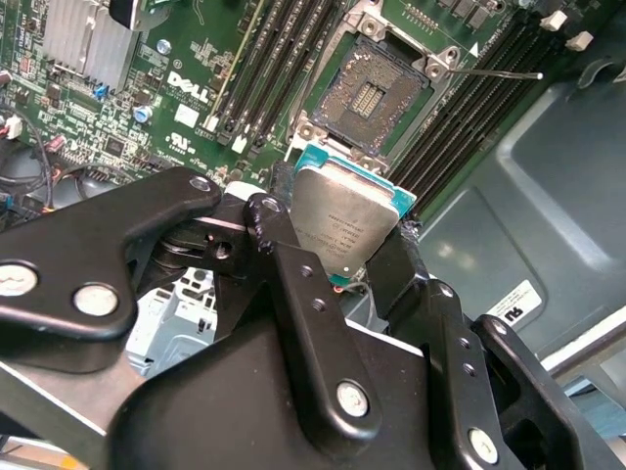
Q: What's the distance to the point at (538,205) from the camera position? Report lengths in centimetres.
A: 20.7cm
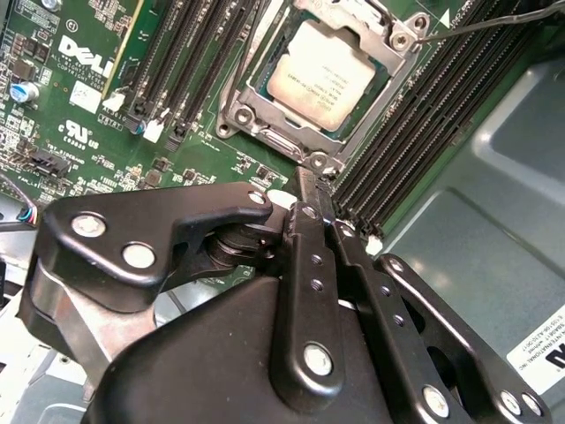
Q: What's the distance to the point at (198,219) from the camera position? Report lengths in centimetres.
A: 9.0cm
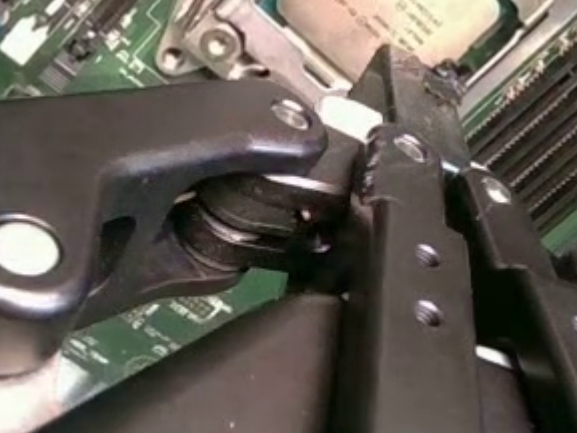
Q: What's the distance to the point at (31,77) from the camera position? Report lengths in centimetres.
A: 20.2cm
